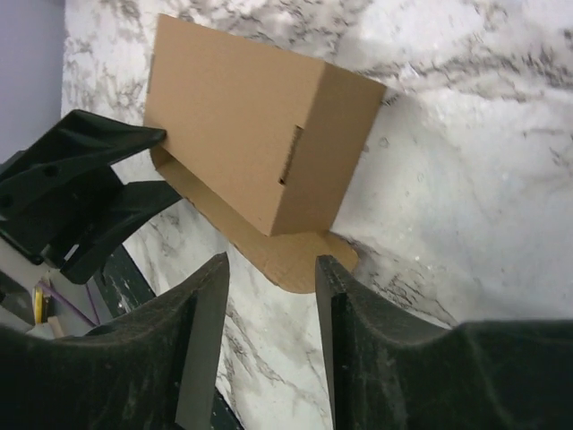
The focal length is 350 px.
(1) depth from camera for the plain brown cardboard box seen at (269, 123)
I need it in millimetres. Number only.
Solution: 182
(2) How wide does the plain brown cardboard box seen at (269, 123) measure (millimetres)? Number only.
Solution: 92
